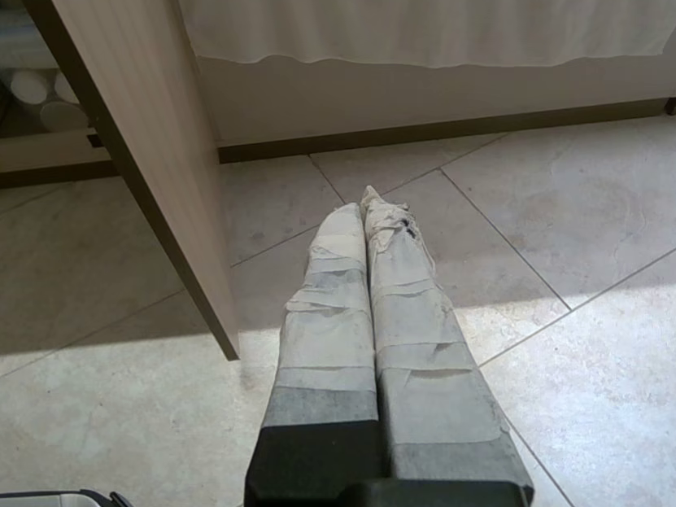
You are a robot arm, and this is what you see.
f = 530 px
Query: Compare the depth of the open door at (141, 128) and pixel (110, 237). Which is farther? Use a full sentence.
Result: Checking the open door at (141, 128) against pixel (110, 237), the farther from the camera turns out to be pixel (110, 237).
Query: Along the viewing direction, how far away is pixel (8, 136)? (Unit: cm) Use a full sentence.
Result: The distance from the camera to pixel (8, 136) is 91.7 centimeters.
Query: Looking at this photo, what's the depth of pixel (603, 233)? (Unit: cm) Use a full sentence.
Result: From the viewpoint of this photo, pixel (603, 233) is 89.3 centimeters away.
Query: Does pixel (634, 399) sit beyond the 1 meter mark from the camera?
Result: No.
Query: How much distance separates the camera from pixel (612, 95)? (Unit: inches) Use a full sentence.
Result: The camera sees pixel (612, 95) at a depth of 38.3 inches.
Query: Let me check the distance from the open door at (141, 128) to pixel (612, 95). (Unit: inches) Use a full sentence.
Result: The open door at (141, 128) and pixel (612, 95) sit about 34.9 inches from each other.
